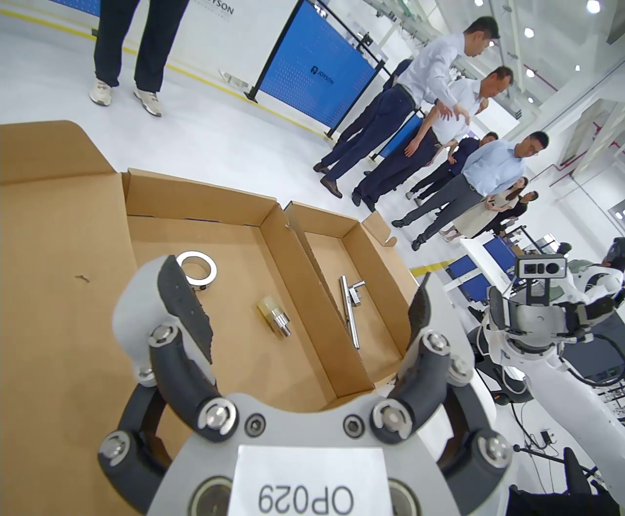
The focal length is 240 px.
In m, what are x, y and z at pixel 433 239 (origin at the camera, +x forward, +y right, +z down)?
(3.746, 2.101, -0.386)

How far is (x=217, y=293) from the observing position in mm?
300

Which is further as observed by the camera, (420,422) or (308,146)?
(308,146)

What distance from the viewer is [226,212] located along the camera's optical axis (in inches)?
14.10

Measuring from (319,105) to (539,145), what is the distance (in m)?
2.435

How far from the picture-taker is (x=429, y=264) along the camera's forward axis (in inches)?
117.69

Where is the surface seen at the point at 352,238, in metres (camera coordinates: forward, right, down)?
(0.559, 0.116, -0.058)

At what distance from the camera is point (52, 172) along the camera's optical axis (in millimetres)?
191

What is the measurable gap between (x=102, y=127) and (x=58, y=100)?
8.97 inches

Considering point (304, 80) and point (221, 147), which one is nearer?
point (221, 147)

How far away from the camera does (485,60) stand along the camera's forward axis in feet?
13.608

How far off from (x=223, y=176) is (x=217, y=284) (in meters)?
1.390

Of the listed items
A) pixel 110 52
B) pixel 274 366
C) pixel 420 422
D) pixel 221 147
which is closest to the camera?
pixel 420 422

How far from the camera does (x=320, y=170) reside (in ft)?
8.048

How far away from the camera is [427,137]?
87.24 inches

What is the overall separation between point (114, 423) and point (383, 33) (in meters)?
4.965

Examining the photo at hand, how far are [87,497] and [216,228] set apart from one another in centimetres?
30.9

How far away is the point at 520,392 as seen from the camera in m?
1.830

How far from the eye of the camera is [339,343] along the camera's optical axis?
1.034 ft

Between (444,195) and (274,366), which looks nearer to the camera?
(274,366)

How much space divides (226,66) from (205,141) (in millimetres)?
1240

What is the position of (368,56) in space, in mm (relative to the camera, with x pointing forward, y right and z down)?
(2759, 805, -2555)

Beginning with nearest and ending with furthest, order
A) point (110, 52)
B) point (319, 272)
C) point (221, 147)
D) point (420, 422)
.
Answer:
point (420, 422) < point (319, 272) < point (110, 52) < point (221, 147)
